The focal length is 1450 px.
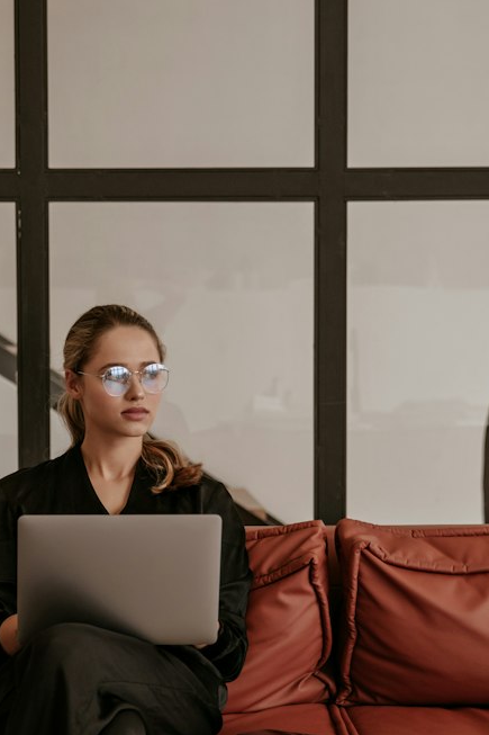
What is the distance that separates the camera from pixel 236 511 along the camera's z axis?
290 centimetres

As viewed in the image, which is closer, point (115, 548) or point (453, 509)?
point (115, 548)

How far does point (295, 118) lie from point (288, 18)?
243 mm

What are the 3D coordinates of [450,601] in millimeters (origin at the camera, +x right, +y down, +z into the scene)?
(406, 464, 2886)

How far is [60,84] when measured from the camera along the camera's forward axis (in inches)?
141

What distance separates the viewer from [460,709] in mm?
2864

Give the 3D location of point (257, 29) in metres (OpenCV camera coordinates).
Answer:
(0.03, -0.82, 3.62)

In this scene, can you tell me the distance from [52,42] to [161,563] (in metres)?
1.62

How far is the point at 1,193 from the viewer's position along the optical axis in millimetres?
3542

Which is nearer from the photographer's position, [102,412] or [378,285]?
[102,412]

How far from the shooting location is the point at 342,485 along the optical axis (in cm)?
362

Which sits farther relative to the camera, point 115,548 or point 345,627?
point 345,627

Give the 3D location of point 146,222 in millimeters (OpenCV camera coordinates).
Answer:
(-242, -355, 3584)

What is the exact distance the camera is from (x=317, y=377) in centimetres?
361

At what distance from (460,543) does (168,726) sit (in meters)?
0.85

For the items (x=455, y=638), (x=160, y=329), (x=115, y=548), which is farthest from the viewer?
(x=160, y=329)

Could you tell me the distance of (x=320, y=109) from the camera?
11.9ft

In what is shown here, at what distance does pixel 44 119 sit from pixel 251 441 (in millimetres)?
936

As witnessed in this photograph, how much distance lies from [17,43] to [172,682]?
1774 mm

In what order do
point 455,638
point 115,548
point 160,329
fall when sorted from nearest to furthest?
point 115,548 → point 455,638 → point 160,329

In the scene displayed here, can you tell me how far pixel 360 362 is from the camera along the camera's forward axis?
3.62 metres

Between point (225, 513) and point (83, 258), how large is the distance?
3.12 feet

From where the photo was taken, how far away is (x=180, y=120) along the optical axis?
3.60 metres
